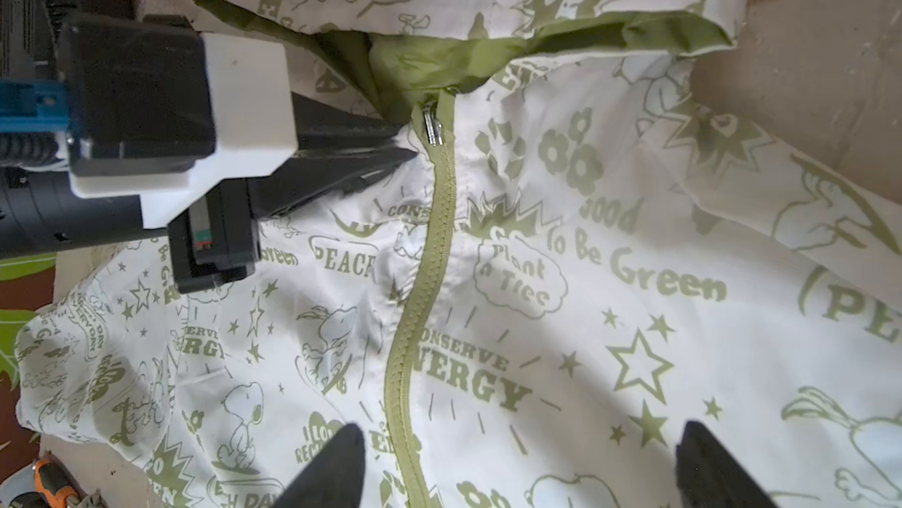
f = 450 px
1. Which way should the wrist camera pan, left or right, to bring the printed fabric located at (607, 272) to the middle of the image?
right
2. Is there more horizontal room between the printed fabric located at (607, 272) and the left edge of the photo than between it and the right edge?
yes
